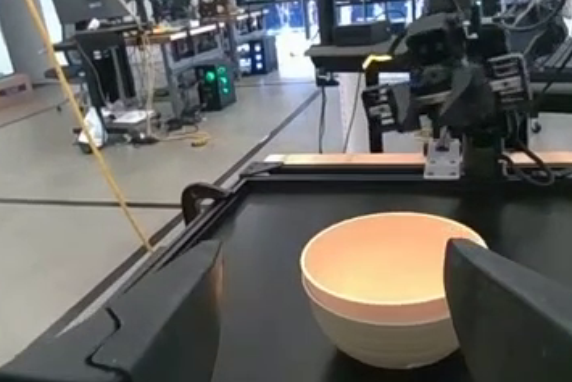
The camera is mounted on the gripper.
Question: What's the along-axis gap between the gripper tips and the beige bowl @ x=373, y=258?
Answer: 34.0 cm more.

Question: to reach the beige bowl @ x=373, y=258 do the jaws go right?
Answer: Yes.

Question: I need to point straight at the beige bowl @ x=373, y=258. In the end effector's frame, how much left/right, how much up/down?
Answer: Move 6.7 cm to the right and 18.6 cm down.

